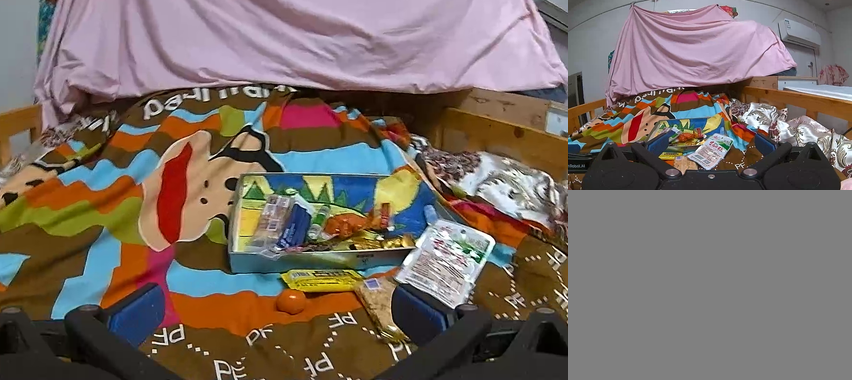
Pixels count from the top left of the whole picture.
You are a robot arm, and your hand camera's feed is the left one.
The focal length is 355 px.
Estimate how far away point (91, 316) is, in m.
0.09
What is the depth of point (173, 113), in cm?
76.0
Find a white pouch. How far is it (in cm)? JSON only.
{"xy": [446, 260], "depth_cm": 44.4}
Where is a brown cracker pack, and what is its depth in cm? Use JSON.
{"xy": [379, 302], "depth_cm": 38.5}
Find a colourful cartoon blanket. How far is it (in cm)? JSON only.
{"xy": [84, 212], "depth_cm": 44.8}
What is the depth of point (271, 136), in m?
0.77
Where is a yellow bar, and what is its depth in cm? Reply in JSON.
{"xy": [318, 278], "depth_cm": 43.5}
